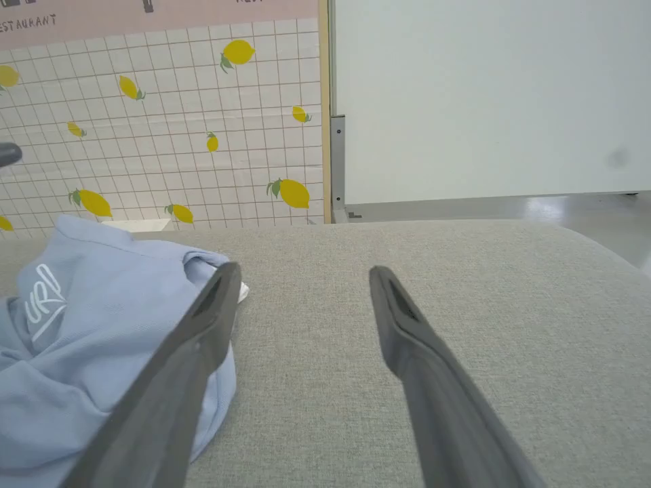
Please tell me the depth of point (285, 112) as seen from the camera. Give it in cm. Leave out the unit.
82.6
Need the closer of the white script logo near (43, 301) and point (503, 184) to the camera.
white script logo near (43, 301)
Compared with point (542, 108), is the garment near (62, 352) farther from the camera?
no
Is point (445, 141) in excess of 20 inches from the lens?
yes
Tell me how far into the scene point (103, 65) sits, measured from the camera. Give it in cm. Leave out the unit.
74.3
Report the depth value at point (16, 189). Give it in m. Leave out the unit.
0.887
